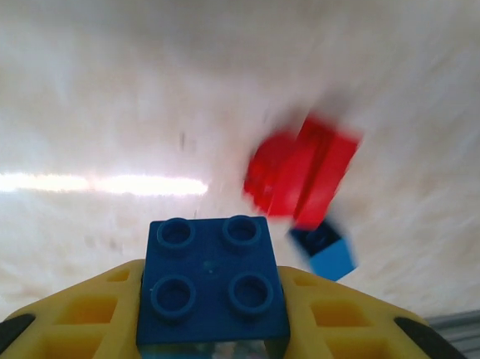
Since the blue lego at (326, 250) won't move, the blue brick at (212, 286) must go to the right in the image to meet it.
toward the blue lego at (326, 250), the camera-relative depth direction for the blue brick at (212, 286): farther
